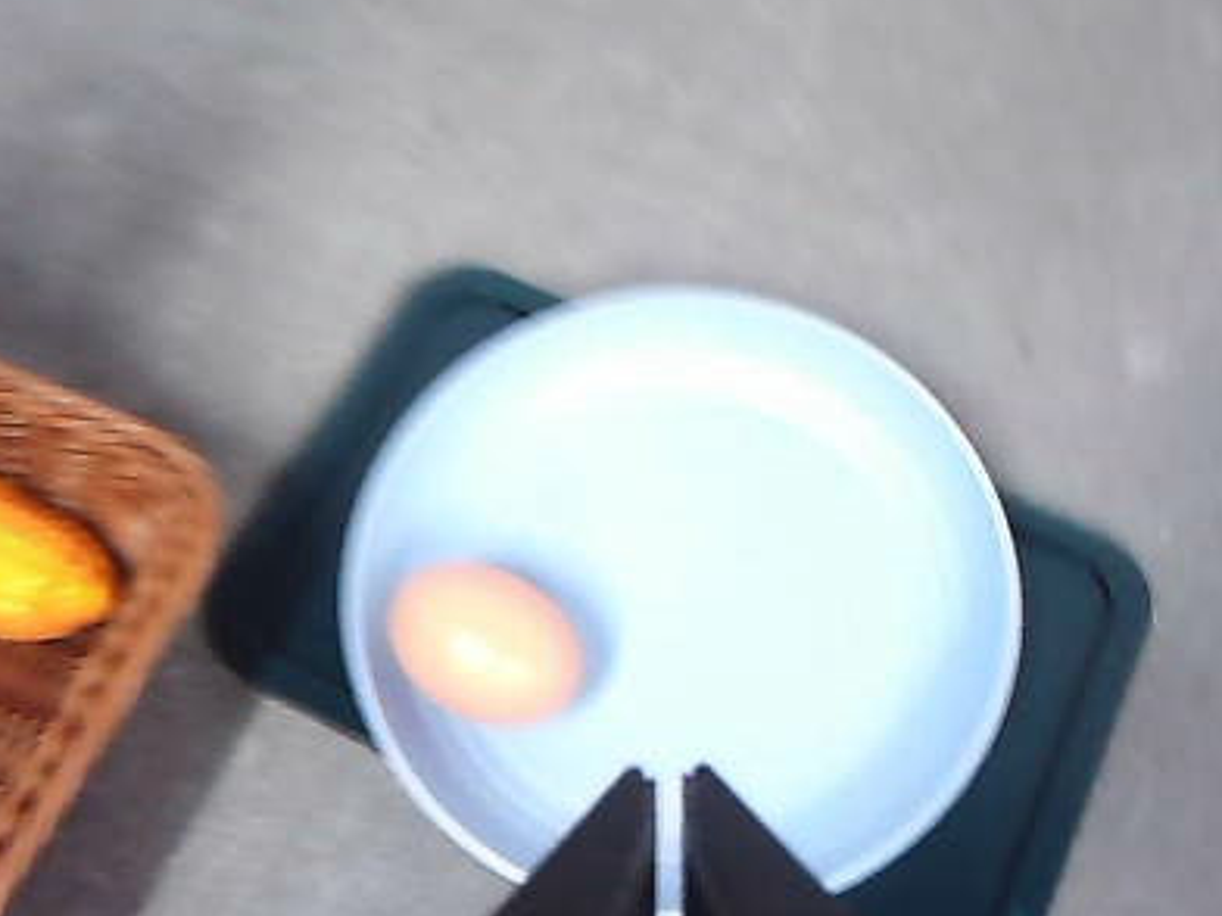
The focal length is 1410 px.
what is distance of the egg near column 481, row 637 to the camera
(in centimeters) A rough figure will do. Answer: about 39 cm
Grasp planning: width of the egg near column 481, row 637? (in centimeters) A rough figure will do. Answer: about 4 cm
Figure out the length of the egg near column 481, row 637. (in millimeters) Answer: about 59 mm
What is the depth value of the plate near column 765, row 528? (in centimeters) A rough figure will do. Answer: about 45 cm
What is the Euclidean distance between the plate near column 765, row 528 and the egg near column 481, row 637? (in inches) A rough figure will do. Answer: about 4 in
